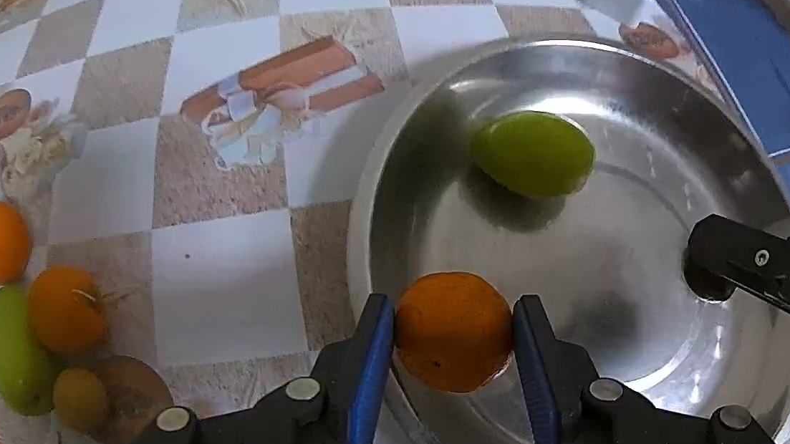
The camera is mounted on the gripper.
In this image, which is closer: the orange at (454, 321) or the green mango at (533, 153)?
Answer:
The orange
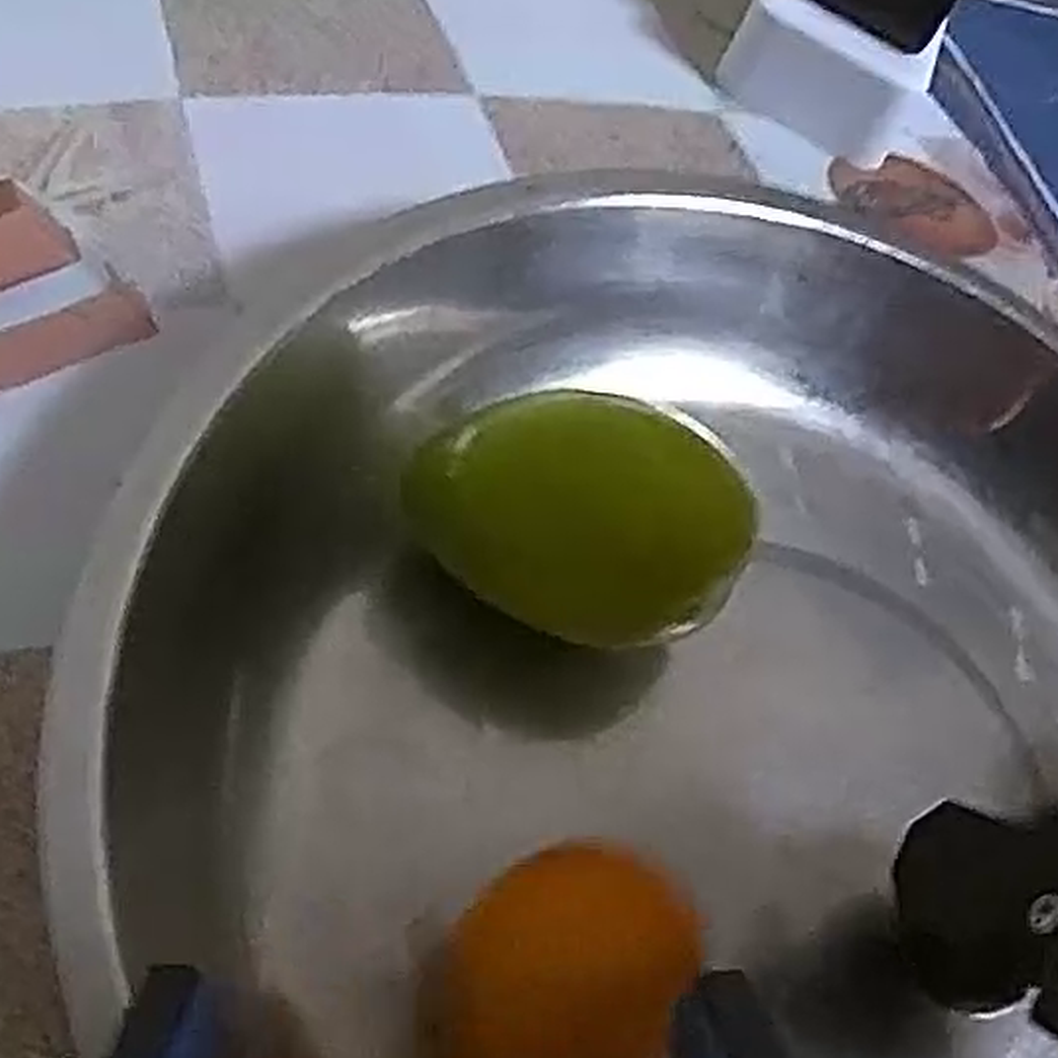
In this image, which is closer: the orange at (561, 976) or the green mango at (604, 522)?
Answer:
The orange
